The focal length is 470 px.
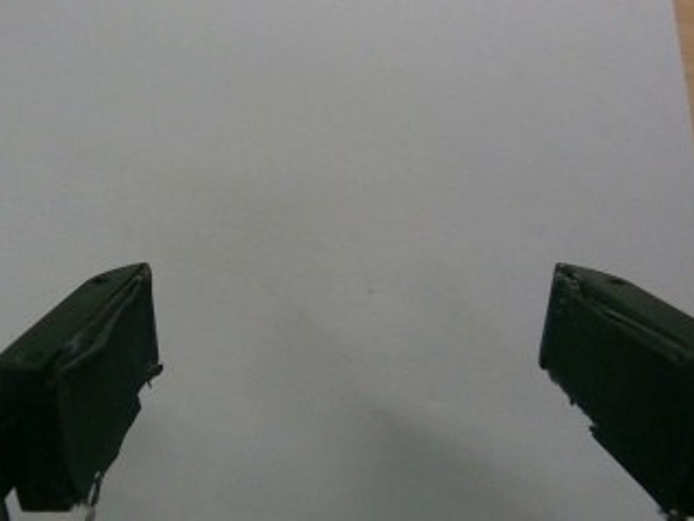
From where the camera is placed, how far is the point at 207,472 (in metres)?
0.118

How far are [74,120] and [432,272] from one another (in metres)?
0.151

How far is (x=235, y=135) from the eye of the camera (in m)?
0.187

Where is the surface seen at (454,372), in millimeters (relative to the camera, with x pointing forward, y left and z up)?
(146, -32, -34)

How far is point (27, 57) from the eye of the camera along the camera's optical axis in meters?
0.196

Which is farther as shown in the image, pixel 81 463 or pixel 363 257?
pixel 363 257

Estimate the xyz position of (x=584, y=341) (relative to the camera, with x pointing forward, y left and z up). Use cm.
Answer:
(8.5, -4.1, -1.4)

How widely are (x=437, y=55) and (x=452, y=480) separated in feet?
0.646

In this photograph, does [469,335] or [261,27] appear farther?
[261,27]

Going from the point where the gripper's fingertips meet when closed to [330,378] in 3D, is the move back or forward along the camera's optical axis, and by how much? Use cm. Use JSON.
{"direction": "forward", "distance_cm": 2.5}

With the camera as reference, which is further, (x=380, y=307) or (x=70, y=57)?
(x=70, y=57)

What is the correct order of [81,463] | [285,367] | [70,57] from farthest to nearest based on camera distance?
[70,57]
[285,367]
[81,463]

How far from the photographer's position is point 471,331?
155mm

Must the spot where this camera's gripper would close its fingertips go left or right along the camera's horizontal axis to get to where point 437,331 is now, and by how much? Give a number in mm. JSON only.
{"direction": "right", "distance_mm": 29}

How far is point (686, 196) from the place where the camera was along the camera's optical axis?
0.206 m

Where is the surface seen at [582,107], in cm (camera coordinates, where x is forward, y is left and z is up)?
(23.3, -11.1, 7.3)

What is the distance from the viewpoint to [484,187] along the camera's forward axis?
0.192 m

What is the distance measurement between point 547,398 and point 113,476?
123mm

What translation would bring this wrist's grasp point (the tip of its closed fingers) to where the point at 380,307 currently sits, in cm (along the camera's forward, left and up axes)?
(4.1, -1.1, -0.9)

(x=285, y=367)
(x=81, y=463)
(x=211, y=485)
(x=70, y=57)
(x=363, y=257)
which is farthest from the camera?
(x=70, y=57)

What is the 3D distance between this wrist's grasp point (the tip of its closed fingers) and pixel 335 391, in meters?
0.039

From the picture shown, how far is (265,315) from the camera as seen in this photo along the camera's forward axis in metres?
0.146

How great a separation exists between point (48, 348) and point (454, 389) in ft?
0.368

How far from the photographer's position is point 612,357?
7.9 cm

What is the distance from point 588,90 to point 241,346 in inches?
8.35

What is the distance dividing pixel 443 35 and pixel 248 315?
7.48 inches

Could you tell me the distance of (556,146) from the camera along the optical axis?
0.213 meters
